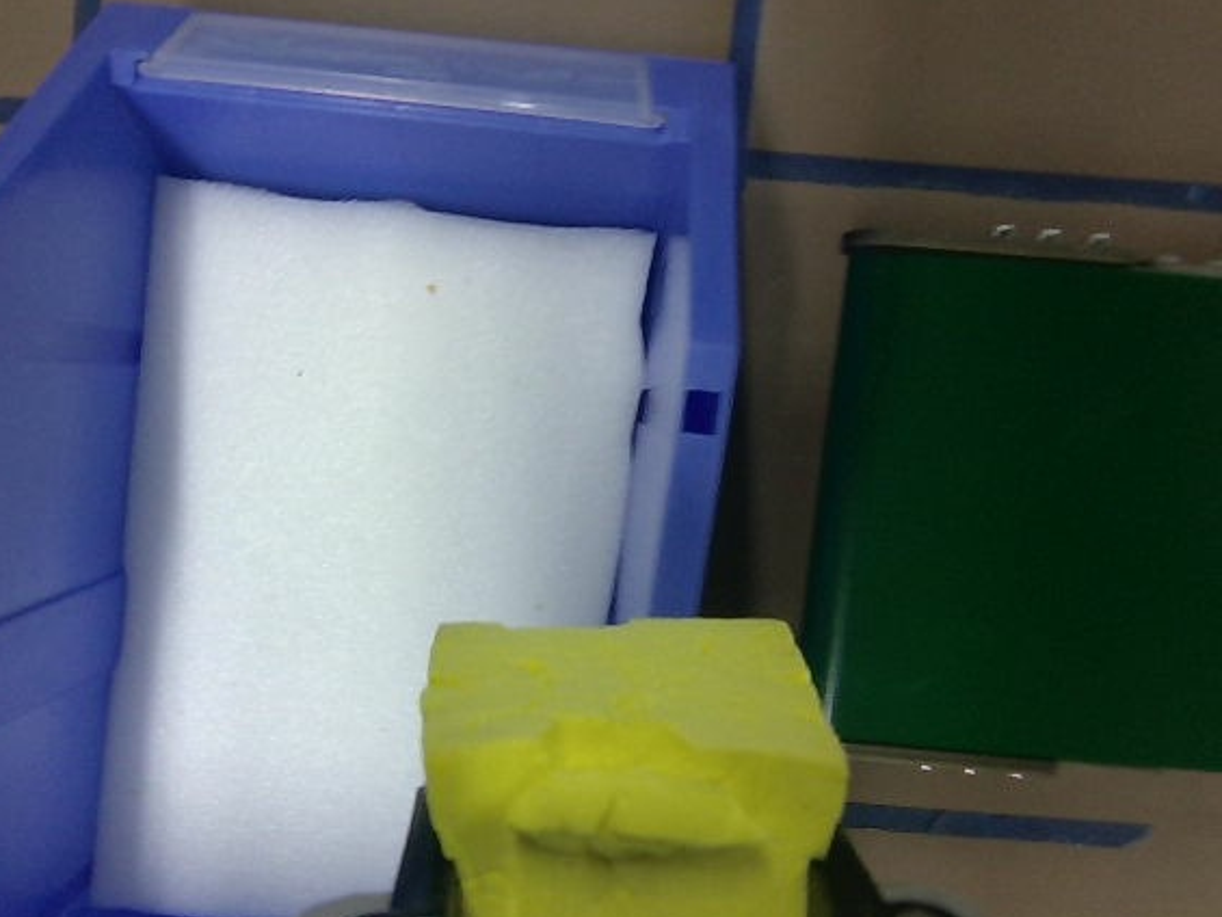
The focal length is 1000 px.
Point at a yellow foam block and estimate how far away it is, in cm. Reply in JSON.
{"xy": [639, 781], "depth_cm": 12.7}
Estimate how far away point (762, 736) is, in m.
0.132
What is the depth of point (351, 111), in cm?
30.3
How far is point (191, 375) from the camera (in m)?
0.348
